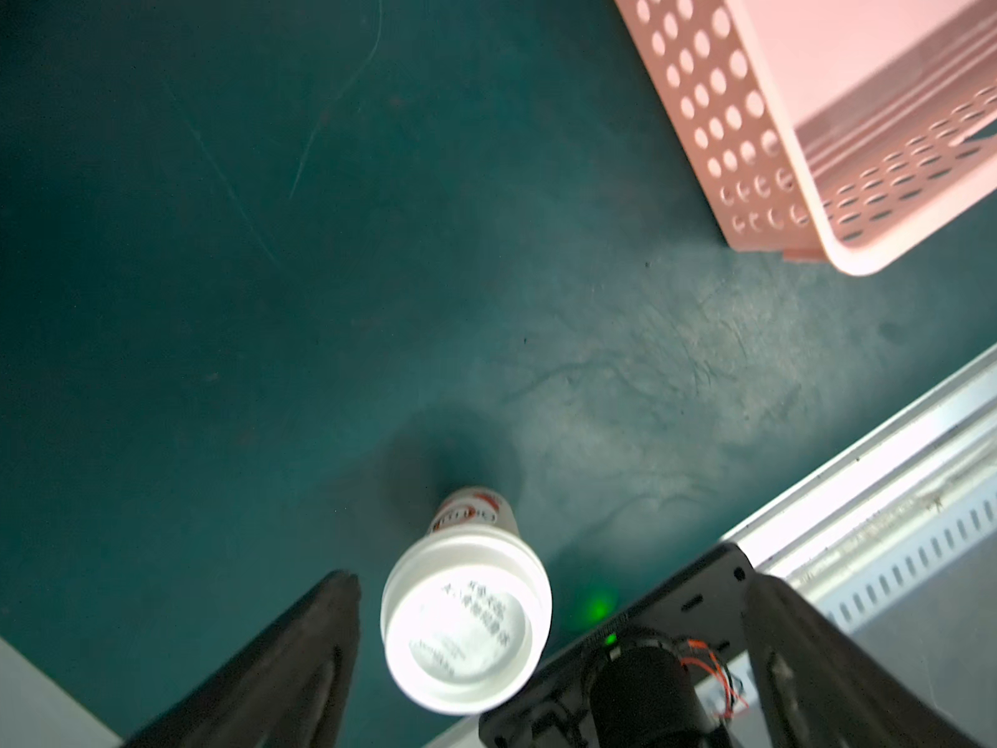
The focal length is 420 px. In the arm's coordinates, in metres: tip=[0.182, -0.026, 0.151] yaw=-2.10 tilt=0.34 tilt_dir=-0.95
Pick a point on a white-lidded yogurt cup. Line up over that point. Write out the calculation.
White-lidded yogurt cup: pixel (466, 601)
Going straight down, the gripper lands at: (517, 418)
Gap right in the image ≈ -0.025 m
Gap up in the image ≈ -0.048 m
Image right, in the arm's axes = (cos(yaw), sin(yaw)) = (cos(-2.10), sin(-2.10)) = (-0.505, -0.863)
Image up, in the arm's axes = (-sin(yaw), cos(yaw)) = (0.863, -0.505)
Move = gap right * image right + gap up * image up = -0.025 * (-0.505, -0.863) + (-0.048) * (0.863, -0.505) = (-0.029, 0.046) m
Target = tip + move = (0.182, -0.026) + (-0.029, 0.046) = (0.153, 0.020) m
Length of the move = sqrt((-0.029)^2 + 0.046^2) = 0.054 m
Lined up already (within 0.02 m)? 0.054 >= 0.02, so no
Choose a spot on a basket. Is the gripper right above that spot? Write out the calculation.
Basket: pixel (852, 115)
Going straight down, the gripper lands at: (517, 418)
Gap right in the image ≈ 0.185 m
Gap up in the image ≈ 0.152 m
Image right, in the arm's axes = (cos(yaw), sin(yaw)) = (cos(-2.10), sin(-2.10)) = (-0.505, -0.863)
Image up, in the arm's axes = (-sin(yaw), cos(yaw)) = (0.863, -0.505)
Move = gap right * image right + gap up * image up = 0.185 * (-0.505, -0.863) + 0.152 * (0.863, -0.505) = (0.038, -0.236) m
Target = tip + move = (0.182, -0.026) + (0.038, -0.236) = (0.220, -0.262) m
Length of the move = sqrt(0.038^2 + (-0.236)^2) = 0.239 m
Lined up (within 0.02 m)? 0.239 >= 0.02, so no
